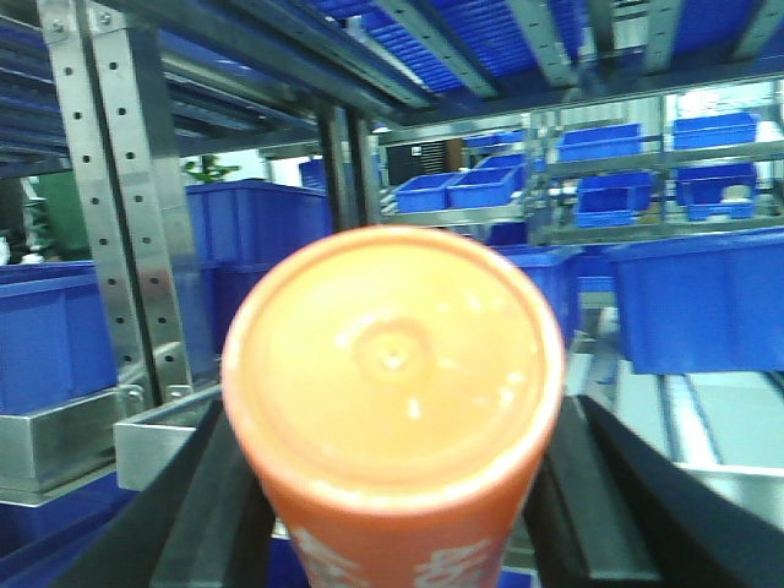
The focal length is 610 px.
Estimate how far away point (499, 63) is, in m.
1.14
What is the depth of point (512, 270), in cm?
9.1
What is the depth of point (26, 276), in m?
0.91
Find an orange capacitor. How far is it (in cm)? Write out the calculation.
Location: (393, 358)
Edge pixels: (226, 407), (557, 407)
Size in the image = 557 − 226 = 331 px
True size ≈ 4.3 cm
Depth = focal length × true size / size in the image = 610 × 4.3 / 331 = 7.9 cm
